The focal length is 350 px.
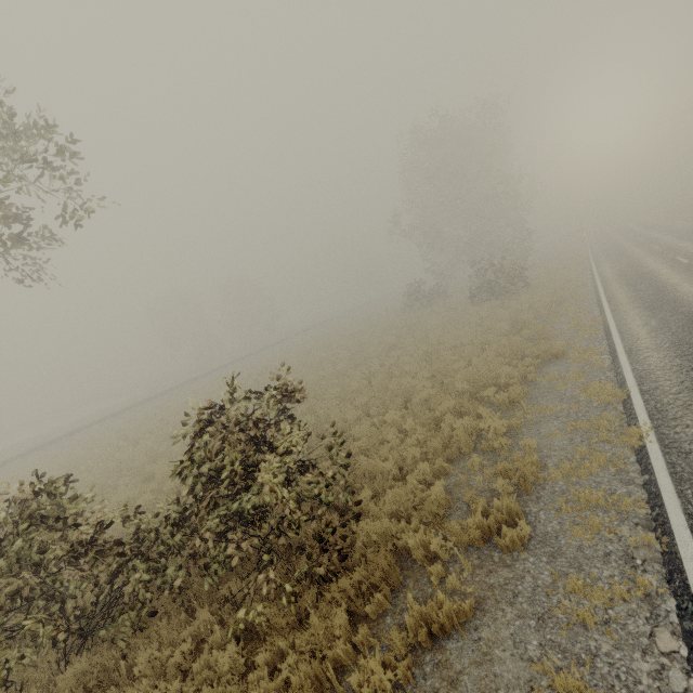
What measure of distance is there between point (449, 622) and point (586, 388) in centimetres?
736

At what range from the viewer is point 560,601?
4.41 meters

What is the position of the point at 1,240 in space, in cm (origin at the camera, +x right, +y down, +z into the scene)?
(-795, -244, 799)

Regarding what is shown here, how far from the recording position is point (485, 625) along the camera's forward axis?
175 inches

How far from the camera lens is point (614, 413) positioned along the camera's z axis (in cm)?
764

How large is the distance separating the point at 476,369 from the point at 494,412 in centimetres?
372

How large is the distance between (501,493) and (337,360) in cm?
1722

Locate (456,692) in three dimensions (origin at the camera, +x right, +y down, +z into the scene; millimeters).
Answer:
(1225, 3857, 3863)

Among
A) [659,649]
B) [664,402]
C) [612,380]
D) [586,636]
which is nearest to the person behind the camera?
[659,649]

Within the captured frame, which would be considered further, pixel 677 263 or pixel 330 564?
pixel 677 263

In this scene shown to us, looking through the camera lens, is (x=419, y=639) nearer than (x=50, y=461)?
Yes

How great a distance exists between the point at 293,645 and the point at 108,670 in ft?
10.5

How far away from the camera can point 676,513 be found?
15.9 ft

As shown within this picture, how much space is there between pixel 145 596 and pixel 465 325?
61.7ft

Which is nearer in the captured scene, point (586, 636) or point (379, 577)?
point (586, 636)

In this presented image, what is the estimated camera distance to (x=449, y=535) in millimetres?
5703

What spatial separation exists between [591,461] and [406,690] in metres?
5.06

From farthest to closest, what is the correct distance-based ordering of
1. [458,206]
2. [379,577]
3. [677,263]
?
[458,206] > [677,263] > [379,577]

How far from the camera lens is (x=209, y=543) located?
19.5 ft
